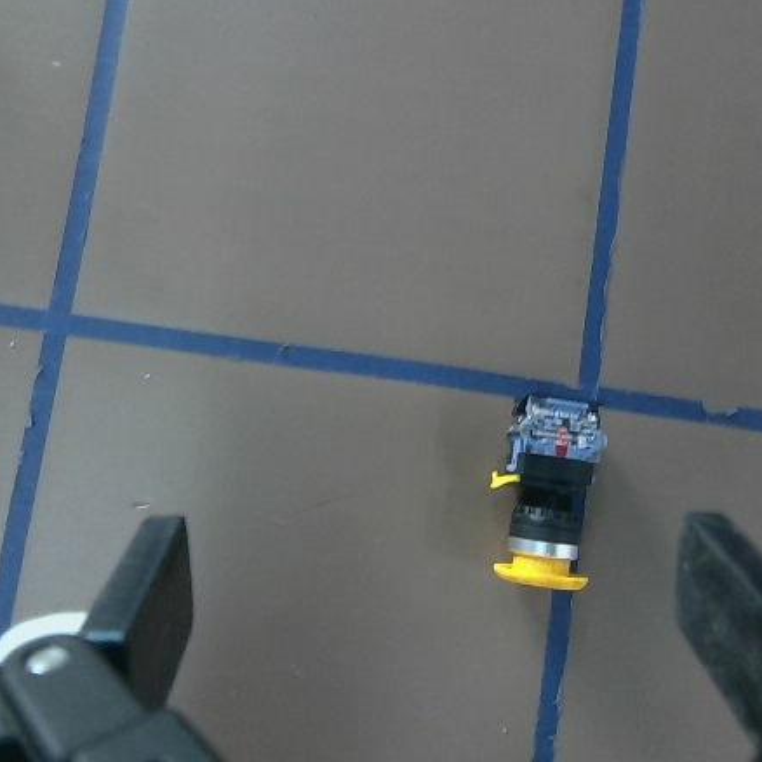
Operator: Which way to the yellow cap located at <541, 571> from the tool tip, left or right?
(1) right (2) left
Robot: (1)
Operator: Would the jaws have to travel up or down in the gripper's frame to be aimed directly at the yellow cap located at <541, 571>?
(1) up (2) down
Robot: (2)
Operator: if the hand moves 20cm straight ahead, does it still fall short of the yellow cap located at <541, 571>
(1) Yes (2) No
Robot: (2)
